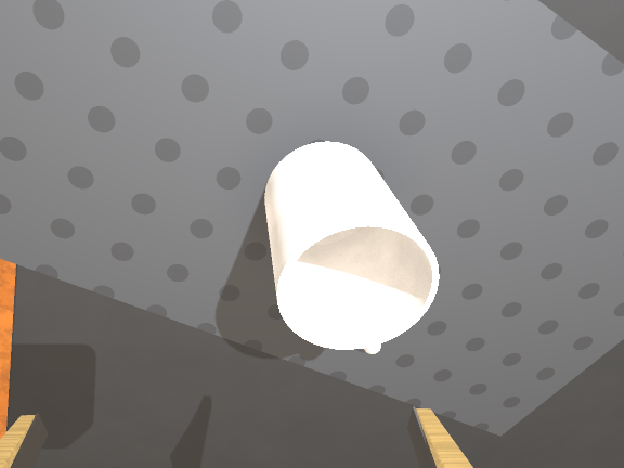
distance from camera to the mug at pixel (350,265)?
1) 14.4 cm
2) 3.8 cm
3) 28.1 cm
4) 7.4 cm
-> 3
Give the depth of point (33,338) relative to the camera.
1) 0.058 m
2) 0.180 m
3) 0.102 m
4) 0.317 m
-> 4
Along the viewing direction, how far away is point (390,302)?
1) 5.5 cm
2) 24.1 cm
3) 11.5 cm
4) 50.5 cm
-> 2
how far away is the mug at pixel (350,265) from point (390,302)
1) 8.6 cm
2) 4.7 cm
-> 2
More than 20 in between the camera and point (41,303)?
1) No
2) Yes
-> 1
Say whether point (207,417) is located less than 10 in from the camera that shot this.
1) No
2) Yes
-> 1
